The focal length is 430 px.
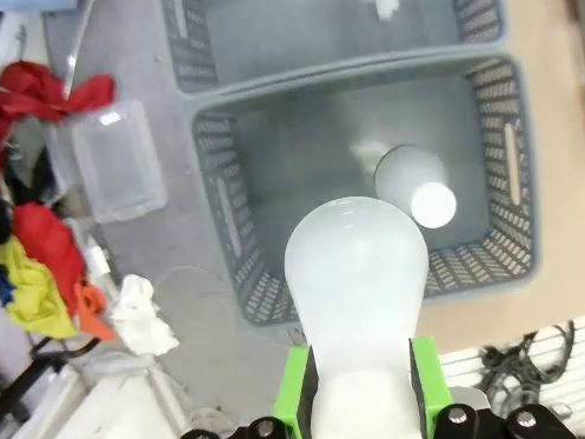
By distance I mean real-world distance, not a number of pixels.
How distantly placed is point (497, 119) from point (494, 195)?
9.5 centimetres

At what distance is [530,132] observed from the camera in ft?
1.11

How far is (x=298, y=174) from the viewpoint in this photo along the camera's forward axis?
49.3cm

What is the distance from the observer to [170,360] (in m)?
1.59

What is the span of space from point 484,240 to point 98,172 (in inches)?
53.09

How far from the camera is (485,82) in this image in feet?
1.34

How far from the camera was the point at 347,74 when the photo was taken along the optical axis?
34.6 cm

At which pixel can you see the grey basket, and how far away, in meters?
(230, 213), 0.440 meters

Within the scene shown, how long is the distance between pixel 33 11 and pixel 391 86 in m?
1.26

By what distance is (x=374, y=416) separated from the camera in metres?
0.12

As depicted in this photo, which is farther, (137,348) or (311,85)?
(137,348)

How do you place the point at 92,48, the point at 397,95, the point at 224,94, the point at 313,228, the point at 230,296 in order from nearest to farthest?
the point at 313,228, the point at 224,94, the point at 230,296, the point at 397,95, the point at 92,48

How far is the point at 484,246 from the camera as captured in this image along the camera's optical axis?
0.47 metres

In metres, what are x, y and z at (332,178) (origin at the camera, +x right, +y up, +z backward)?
(0.046, 0.048, -0.489)

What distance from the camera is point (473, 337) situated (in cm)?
52.6

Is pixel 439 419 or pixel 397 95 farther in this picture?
pixel 397 95

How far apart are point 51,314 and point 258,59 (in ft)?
4.18

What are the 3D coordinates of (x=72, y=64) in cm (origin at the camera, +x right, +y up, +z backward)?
(-81.3, 57.8, -136.3)
